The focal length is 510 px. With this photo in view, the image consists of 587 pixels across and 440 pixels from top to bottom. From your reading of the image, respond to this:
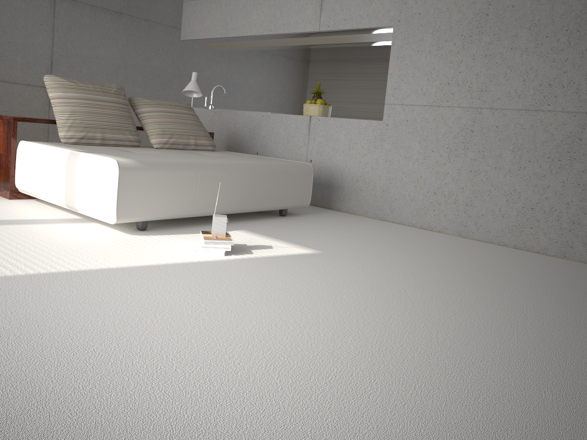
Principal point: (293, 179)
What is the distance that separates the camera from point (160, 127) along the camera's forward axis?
16.6 ft

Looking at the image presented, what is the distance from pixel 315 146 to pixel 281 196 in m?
1.26

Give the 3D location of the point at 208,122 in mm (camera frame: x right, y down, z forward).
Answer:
(-1153, -772, 6909)

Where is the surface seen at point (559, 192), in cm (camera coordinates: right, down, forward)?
(218, 11, 415)

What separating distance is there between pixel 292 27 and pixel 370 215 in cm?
240

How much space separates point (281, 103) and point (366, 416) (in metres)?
9.23

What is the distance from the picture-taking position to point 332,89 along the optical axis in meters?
10.6

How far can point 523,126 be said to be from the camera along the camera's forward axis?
432cm

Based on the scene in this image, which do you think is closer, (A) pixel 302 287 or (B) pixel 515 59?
(A) pixel 302 287

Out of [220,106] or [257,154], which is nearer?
[257,154]

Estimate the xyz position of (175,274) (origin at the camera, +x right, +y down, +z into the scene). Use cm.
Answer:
(-63, 51, 271)

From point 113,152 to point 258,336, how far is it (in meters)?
2.47

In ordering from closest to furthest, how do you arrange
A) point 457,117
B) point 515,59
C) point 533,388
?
1. point 533,388
2. point 515,59
3. point 457,117

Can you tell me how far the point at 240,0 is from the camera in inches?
256

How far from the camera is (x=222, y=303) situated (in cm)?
234

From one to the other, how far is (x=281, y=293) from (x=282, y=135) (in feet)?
12.1

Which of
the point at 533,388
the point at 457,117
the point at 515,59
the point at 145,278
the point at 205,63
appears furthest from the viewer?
the point at 205,63

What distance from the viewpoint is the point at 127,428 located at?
1333 mm

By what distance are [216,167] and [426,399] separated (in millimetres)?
2730

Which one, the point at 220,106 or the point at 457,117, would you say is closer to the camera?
the point at 457,117

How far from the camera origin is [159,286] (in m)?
2.49

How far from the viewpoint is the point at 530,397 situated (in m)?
1.71

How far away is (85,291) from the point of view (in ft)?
7.61
